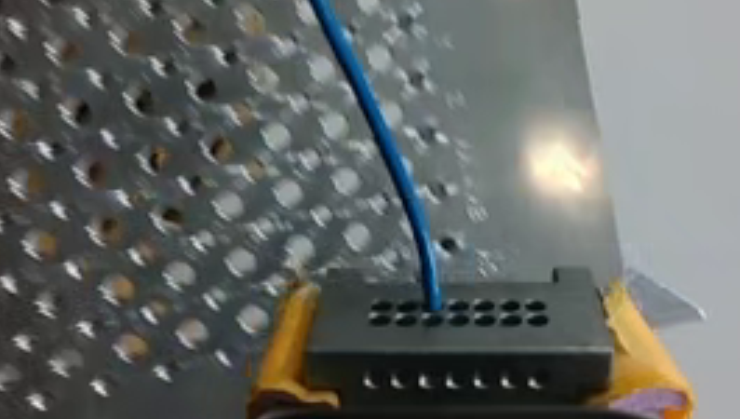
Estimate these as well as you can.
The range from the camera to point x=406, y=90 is 289 mm.
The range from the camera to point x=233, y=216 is 287 mm.
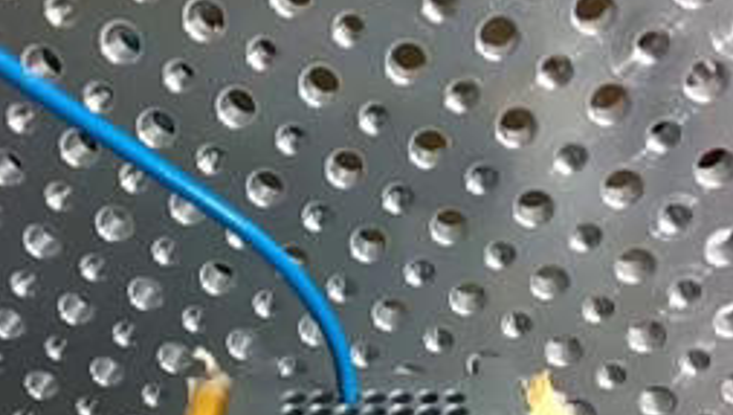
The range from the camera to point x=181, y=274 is 220 mm.
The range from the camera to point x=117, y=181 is 212 mm.
